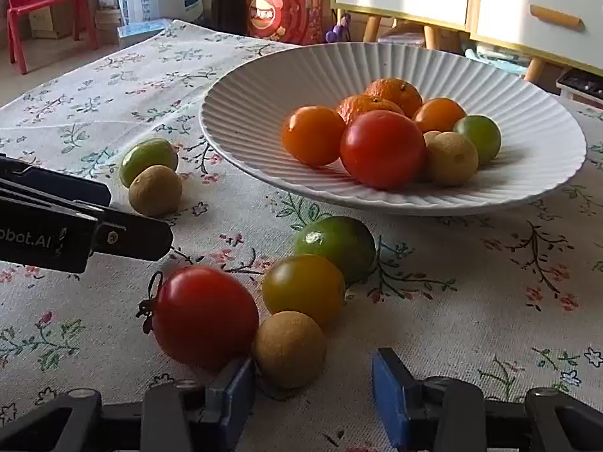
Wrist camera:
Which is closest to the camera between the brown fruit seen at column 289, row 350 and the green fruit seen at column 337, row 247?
The brown fruit
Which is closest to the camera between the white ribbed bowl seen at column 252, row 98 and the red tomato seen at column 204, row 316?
The red tomato
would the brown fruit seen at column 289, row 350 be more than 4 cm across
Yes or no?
No
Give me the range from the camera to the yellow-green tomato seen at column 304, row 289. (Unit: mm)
169 mm
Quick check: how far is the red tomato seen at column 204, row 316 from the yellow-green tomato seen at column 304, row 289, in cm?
3.7 cm
